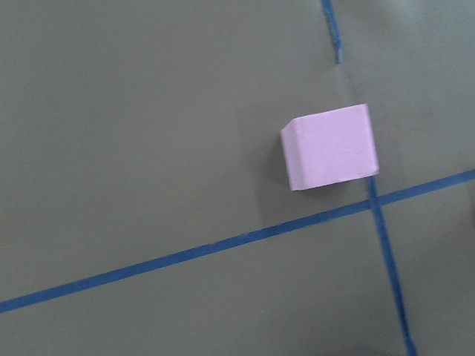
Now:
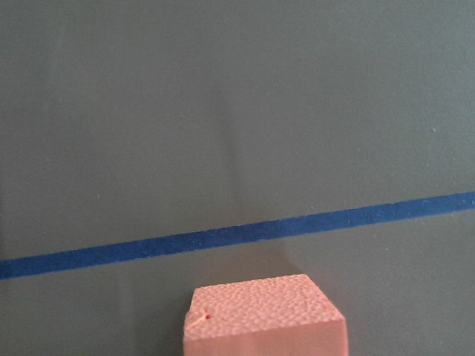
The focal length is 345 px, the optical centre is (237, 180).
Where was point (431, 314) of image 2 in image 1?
out of view
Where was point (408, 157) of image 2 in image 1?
out of view
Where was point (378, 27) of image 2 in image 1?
out of view
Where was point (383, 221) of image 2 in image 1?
out of view
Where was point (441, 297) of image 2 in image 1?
out of view
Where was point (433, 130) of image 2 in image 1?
out of view
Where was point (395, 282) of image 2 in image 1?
out of view
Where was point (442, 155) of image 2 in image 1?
out of view
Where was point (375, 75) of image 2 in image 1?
out of view
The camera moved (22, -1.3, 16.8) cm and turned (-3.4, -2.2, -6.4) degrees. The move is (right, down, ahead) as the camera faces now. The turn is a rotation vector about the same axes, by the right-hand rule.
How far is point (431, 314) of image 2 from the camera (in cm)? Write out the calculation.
Match in image 1: out of view, so can't triangulate
Depth ~ 18.4 cm
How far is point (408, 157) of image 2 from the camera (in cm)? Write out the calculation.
Match in image 1: out of view, so can't triangulate
Depth ~ 18.5 cm
